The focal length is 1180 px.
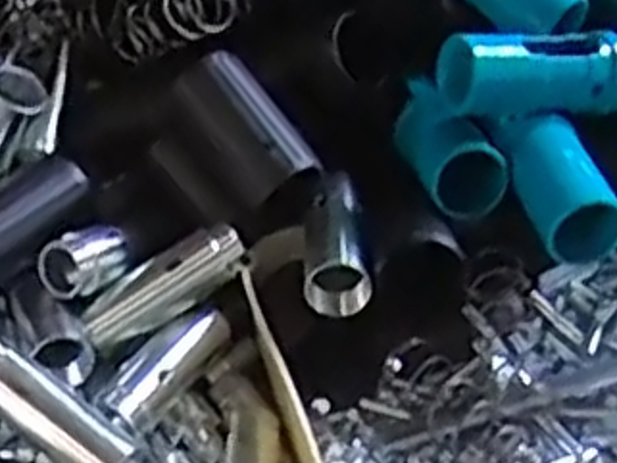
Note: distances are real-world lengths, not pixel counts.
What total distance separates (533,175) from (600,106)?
45mm

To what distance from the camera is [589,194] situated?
422 millimetres

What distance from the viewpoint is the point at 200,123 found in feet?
1.535

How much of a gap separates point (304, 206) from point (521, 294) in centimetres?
9.3

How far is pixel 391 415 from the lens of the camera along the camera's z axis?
0.437 m

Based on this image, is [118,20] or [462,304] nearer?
[462,304]

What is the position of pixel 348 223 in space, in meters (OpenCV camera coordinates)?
(0.015, -0.003, 0.452)

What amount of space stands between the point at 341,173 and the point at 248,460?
13.0cm

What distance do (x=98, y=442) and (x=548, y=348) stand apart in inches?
6.75

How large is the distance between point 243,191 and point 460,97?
0.091 metres

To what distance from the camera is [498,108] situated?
0.450 m

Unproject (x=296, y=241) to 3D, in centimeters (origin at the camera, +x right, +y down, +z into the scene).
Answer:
(-0.5, 0.4, 46.7)

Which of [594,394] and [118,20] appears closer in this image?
[594,394]

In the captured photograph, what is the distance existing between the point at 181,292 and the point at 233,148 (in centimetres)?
6.0

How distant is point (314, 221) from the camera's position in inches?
18.46

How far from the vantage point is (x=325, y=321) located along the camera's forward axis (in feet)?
1.451

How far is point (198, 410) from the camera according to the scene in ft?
1.504

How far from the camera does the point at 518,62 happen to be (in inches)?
17.13

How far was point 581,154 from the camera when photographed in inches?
17.43

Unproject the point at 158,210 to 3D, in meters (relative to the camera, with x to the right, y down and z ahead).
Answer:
(-0.063, -0.009, 0.494)
